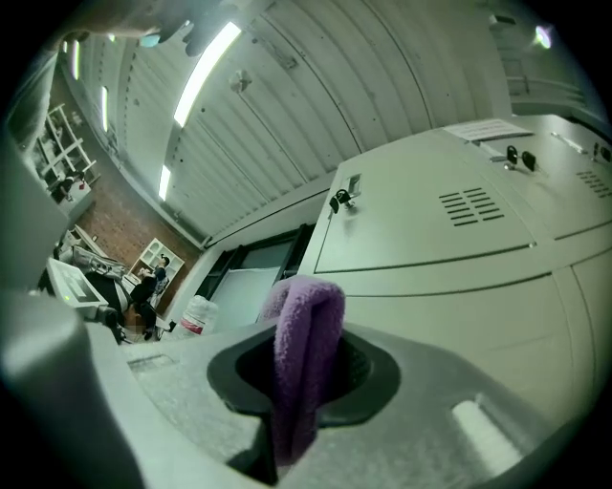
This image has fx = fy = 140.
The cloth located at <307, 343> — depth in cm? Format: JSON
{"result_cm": 7}
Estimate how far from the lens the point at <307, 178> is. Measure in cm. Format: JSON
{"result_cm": 170}
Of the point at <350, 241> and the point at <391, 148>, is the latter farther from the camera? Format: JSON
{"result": true}
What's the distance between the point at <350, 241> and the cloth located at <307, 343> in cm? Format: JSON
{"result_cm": 16}
